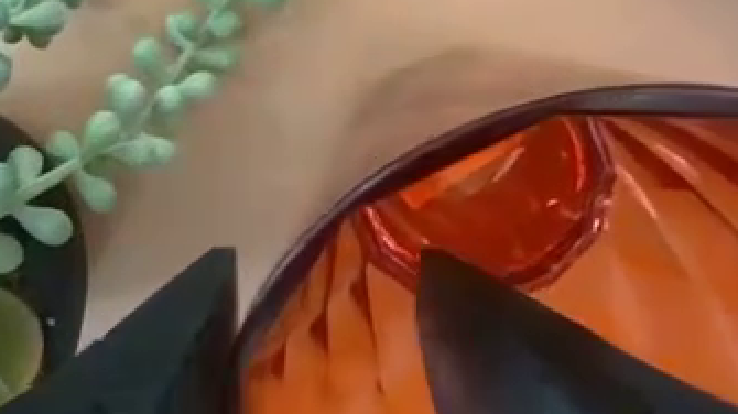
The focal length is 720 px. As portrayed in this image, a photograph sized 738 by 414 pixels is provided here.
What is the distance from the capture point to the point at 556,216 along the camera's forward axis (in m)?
0.178

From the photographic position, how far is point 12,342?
143mm

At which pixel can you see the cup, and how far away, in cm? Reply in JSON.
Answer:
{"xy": [655, 258], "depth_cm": 17.4}

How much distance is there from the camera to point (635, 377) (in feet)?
0.235

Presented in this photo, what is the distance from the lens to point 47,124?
20.0 cm

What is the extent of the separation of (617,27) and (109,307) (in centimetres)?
16.8

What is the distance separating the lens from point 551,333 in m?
0.081

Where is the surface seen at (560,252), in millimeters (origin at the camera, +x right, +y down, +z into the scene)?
(45, 10, 179)

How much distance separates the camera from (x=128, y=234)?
0.210m

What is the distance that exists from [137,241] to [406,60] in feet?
0.314

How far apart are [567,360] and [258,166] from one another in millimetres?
143

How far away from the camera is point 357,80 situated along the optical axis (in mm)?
199

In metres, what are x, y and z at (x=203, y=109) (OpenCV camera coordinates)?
(-0.048, -0.028, 0.200)

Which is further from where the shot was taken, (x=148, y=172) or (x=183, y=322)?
(x=148, y=172)

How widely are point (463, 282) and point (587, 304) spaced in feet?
0.313

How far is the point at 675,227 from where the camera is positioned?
17.1 cm

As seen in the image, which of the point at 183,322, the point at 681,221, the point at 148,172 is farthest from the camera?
the point at 148,172

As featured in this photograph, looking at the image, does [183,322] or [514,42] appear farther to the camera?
[514,42]
